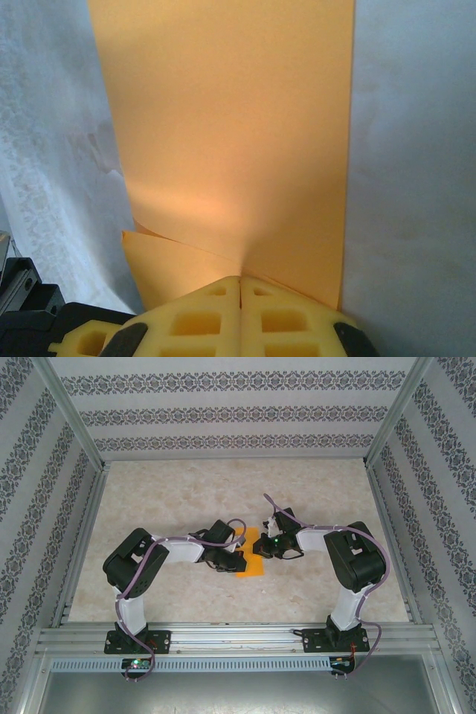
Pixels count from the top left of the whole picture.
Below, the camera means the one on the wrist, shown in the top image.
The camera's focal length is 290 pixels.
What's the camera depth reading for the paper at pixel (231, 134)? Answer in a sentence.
Along the camera's viewing axis, the paper at pixel (231, 134) is 8 centimetres out.
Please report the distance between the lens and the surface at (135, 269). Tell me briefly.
The depth of the surface at (135, 269) is 15 centimetres.
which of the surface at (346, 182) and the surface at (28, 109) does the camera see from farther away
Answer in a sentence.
Comparing the surface at (28, 109) and the surface at (346, 182), the more distant object is the surface at (28, 109).
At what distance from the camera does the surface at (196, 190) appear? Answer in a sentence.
Measured from the camera, the surface at (196, 190) is 10 centimetres away.
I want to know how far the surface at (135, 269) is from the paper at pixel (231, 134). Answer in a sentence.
Measured point to point, the surface at (135, 269) and the paper at pixel (231, 134) are 11 centimetres apart.
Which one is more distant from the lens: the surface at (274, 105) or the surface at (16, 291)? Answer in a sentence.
Of the surface at (274, 105) and the surface at (16, 291), the one farther from the camera is the surface at (16, 291).
